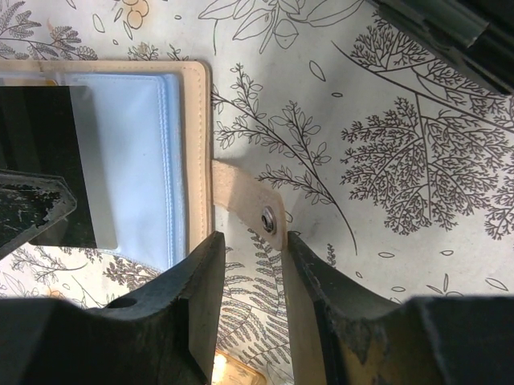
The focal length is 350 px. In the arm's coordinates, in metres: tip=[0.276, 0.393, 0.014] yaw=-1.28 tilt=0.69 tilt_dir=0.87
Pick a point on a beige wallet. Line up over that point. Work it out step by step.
Beige wallet: pixel (222, 186)
Where the gripper would land: (257, 234)
Gap right in the picture ≈ -0.017 m
Gap up in the picture ≈ 0.020 m
Picture right, in the arm's axes = (cos(yaw), sin(yaw)) = (cos(-1.28), sin(-1.28)) = (0.287, -0.958)
Picture up, in the arm's axes = (-sin(yaw), cos(yaw)) = (0.958, 0.287)
Move = gap right · picture right + gap up · picture up = -0.017 · (0.287, -0.958) + 0.020 · (0.958, 0.287) = (0.014, 0.022) m
Goal = tip + move = (0.276, 0.393) + (0.014, 0.022) = (0.290, 0.415) m
Distance to move = √(0.014² + 0.022²) = 0.026 m
Lined up to begin with (within 0.02 m)? 0.026 ≥ 0.02, so no
